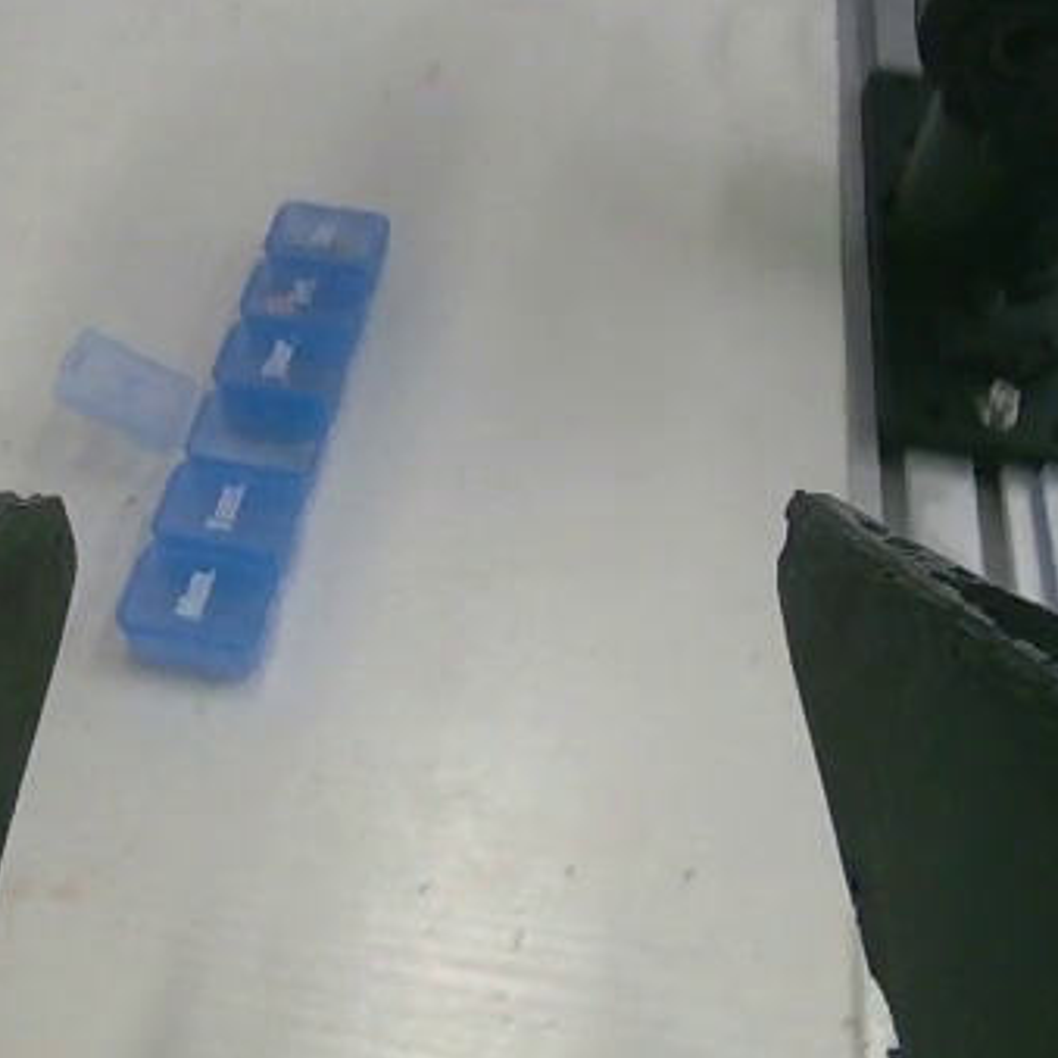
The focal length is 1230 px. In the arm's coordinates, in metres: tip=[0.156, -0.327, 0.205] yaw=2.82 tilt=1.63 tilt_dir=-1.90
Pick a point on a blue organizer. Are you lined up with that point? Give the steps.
Blue organizer: pixel (198, 613)
Spot straight below the gripper: (413, 989)
Error right in the image ≈ -0.058 m
Error up in the image ≈ 0.084 m
Image right, in the arm's axes = (cos(yaw), sin(yaw)) = (cos(2.82), sin(2.82)) = (-0.949, 0.316)
Image up, in the arm's axes = (-sin(yaw), cos(yaw)) = (-0.316, -0.949)
Move = error right × image right + error up × image up = -0.058 × (-0.949, 0.316) + 0.084 × (-0.316, -0.949) = (0.028, -0.098) m
Goal = tip + move = (0.156, -0.327) + (0.028, -0.098) = (0.184, -0.425) m
Distance to move = √(0.028² + (-0.098)²) = 0.102 m
Lined up (within 0.02 m)? 0.102 ≥ 0.02, so no
